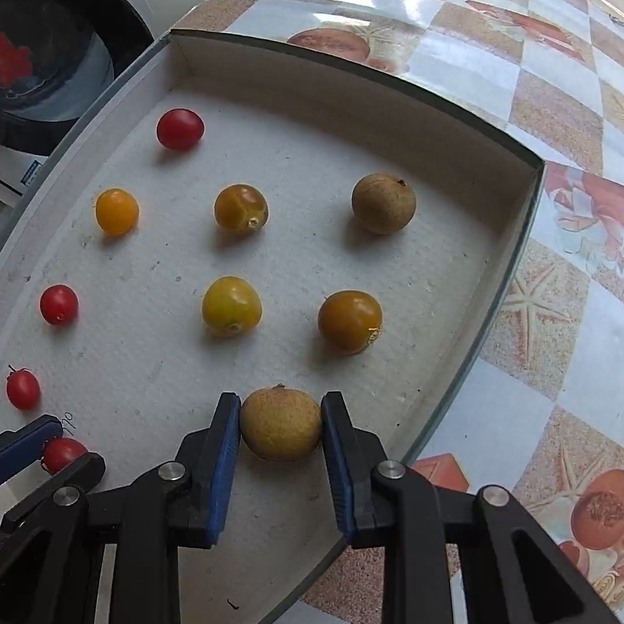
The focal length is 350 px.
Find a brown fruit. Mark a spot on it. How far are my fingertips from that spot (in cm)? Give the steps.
Where the fingertips would meet: at (281, 412), depth ~ 12.9 cm
Brown fruit: at (280, 424), depth ~ 10.6 cm
Ahead = object depth - fingertip depth = 10.6 - 12.9 = -2.3 cm
Right of the fingertips ~ 0.0 cm
Down from the fingertips ~ -0.3 cm
Total distance = sqrt(ahead**2 + right**2 + down**2) = sqrt((-2.3)**2 + 0.0**2 + (-0.3)**2) = 2.3 cm
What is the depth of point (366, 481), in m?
0.076
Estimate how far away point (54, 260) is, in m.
0.169
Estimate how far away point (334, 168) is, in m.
0.147
